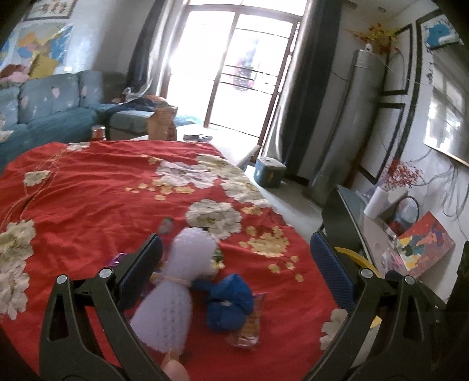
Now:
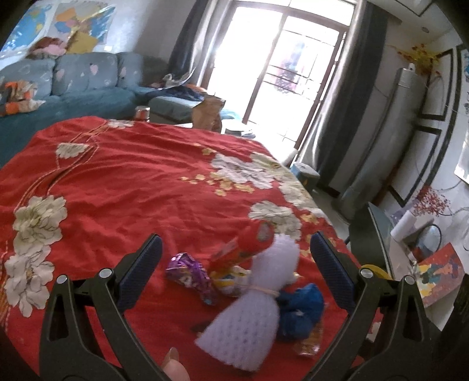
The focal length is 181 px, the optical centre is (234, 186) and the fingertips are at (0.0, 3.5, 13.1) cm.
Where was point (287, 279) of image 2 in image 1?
[202, 270]
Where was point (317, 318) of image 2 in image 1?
[249, 309]
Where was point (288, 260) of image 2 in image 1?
[200, 251]
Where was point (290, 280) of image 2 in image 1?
[206, 270]
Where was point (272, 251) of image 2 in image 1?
[180, 243]
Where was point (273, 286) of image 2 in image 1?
[183, 276]
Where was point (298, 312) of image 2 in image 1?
[225, 302]
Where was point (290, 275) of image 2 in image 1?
[205, 266]
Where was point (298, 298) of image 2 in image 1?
[218, 288]
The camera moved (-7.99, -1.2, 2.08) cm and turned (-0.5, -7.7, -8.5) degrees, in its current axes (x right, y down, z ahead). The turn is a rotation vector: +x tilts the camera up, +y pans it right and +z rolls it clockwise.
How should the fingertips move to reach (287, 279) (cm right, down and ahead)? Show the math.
Same point in image 1: (202, 270)
Lens distortion: too large to triangulate
Estimated depth ~ 16.4 cm
Right of the camera ~ 5.5 cm
Down from the camera ~ 9.6 cm
From the fingertips = (right, down, depth) - fingertips = (5.5, 9.6, 16.4) - (0.0, 3.5, 13.1) = (5.5, 6.1, 3.3) cm
Between the fingers? no
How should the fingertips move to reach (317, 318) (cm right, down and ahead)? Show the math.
Same point in image 1: (249, 309)
Lens distortion: too large to triangulate
Estimated depth ~ 15.8 cm
Right of the camera ~ 10.0 cm
Down from the camera ~ 16.0 cm
From the fingertips = (right, down, depth) - fingertips = (10.0, 16.0, 15.8) - (0.0, 3.5, 13.1) = (10.0, 12.5, 2.7) cm
Between the fingers? no
